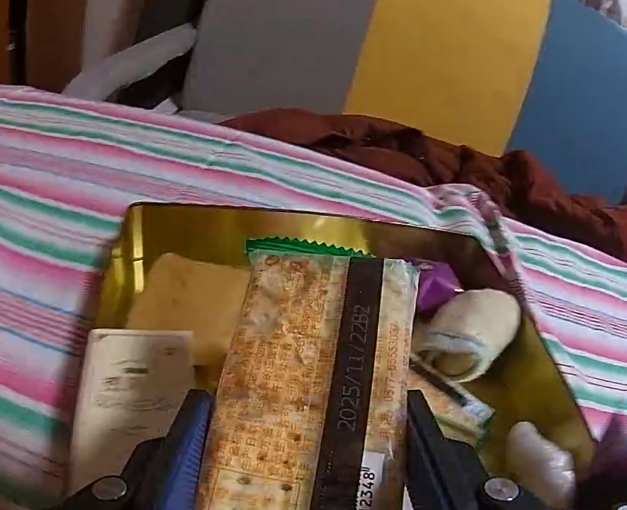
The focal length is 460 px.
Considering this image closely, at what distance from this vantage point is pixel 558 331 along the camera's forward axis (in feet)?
1.273

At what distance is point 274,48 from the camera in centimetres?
95.1

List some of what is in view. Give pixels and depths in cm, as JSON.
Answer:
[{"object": "brown garment", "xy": [463, 160], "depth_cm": 92.4}, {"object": "long cracker packet", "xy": [313, 428], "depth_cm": 9.9}, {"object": "gold tray", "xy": [178, 223], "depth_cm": 31.0}]

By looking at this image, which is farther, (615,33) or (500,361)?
(615,33)

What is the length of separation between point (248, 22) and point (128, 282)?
84.8 centimetres

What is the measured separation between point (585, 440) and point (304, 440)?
8.58 inches

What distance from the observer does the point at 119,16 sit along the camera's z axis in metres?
1.214

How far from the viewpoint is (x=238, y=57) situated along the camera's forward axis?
967 mm

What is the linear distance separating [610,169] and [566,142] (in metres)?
0.151

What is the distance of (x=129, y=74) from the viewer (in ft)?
2.341

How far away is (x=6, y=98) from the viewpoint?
49.6 centimetres

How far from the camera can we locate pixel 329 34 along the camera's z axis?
924mm

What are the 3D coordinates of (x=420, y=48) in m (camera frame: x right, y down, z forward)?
(0.234, -0.451, 0.912)

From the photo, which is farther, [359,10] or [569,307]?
[359,10]

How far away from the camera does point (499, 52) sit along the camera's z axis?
89.2cm

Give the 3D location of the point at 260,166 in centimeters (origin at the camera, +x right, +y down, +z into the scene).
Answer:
(-5.6, -9.3, 47.3)

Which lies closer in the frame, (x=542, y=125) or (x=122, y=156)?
(x=122, y=156)
